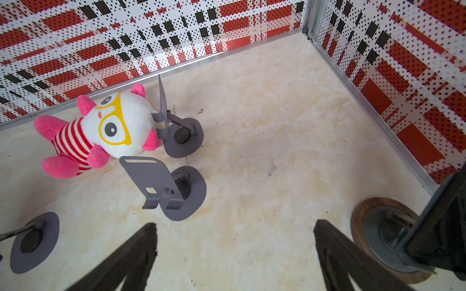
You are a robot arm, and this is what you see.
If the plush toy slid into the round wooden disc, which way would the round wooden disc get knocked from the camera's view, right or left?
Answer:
Right.
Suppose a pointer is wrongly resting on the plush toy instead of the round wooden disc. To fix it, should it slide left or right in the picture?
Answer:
Right.
